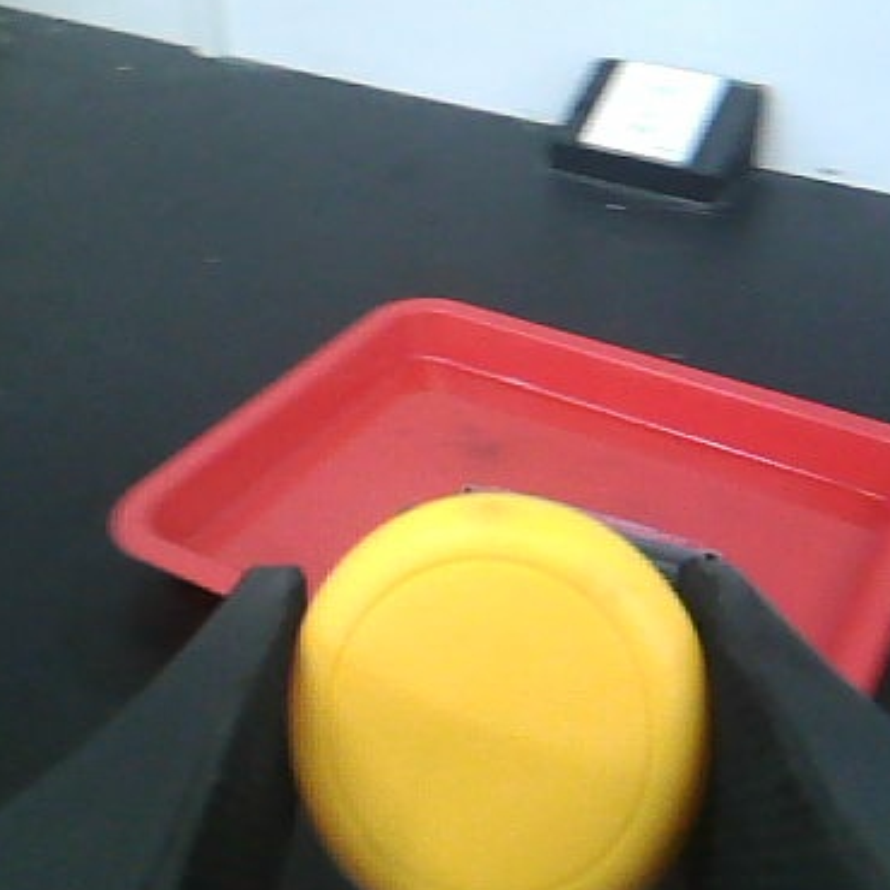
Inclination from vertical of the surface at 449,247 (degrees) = 90
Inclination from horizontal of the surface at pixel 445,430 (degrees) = 0
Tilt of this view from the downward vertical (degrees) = 54
